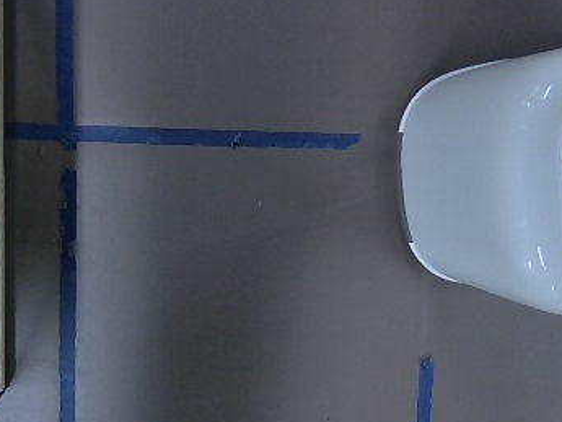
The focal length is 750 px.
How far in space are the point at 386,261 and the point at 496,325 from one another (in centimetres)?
9.0

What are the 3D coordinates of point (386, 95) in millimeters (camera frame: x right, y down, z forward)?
(68, -74, 494)

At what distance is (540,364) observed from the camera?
527mm

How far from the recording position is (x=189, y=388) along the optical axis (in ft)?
1.598

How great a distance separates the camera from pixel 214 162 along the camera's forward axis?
0.479 metres

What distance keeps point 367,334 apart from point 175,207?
15.4 centimetres

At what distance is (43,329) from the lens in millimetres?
468

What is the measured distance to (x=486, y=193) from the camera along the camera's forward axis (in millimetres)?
373

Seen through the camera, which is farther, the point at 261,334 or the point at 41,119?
the point at 261,334

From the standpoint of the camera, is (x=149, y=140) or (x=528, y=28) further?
(x=528, y=28)

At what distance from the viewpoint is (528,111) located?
0.344m

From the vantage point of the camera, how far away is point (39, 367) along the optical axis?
469 millimetres

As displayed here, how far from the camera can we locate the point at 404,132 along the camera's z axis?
49.5 cm

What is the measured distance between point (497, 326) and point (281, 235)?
0.538 ft

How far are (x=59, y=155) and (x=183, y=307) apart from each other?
123 mm

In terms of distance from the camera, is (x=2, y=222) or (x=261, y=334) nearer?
(x=2, y=222)

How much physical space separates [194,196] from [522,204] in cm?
21.0

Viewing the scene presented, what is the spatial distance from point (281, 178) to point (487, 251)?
5.99 inches

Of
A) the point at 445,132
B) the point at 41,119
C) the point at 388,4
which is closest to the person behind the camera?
the point at 445,132

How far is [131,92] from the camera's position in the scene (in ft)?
1.531

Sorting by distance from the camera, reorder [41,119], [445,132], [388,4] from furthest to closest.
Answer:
[388,4] → [41,119] → [445,132]

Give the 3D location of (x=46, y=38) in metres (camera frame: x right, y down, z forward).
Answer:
(-0.141, -0.104, 0.456)

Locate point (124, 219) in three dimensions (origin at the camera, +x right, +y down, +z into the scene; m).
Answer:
(-0.099, 0.005, 0.472)
